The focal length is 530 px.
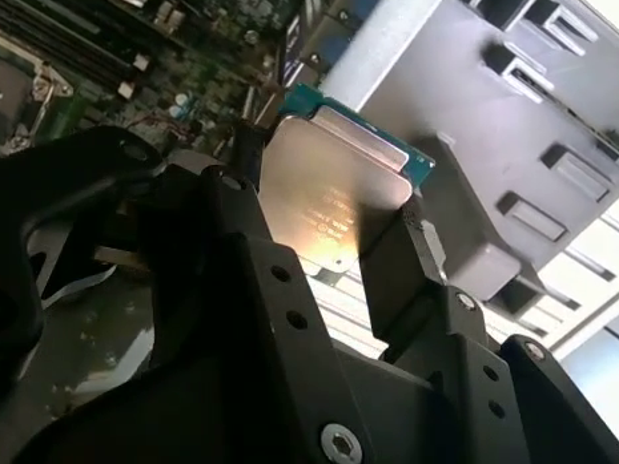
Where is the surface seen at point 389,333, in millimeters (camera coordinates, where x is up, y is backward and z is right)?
(-25, -131, 20)

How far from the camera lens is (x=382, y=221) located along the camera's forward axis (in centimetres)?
15.0

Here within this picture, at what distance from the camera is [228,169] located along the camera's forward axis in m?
0.12

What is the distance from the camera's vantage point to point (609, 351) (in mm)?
515

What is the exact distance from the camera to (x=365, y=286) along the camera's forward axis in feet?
0.49

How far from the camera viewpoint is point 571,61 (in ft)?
1.12

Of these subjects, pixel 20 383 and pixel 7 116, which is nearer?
pixel 20 383

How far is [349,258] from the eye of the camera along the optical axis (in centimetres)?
15.7

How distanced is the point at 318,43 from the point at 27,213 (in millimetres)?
156

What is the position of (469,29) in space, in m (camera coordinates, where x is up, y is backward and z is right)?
(0.130, -0.331, 0.102)

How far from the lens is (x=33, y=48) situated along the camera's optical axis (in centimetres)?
31.2

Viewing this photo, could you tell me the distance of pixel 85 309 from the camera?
1.213 ft

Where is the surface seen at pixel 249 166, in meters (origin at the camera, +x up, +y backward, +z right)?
(0.016, -0.127, -0.015)

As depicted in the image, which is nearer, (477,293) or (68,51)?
(477,293)

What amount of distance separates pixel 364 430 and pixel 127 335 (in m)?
0.28

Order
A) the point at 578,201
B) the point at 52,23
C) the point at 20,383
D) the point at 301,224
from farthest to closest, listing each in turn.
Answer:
the point at 578,201, the point at 52,23, the point at 301,224, the point at 20,383

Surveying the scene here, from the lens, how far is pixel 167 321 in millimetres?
99

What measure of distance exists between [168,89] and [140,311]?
5.61 inches

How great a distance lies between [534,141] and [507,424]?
33.3 centimetres

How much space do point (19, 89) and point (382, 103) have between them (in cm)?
23.6

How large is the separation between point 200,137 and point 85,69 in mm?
81

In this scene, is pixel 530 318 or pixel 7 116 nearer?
pixel 7 116

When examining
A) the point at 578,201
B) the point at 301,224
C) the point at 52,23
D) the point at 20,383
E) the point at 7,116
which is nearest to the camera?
the point at 20,383
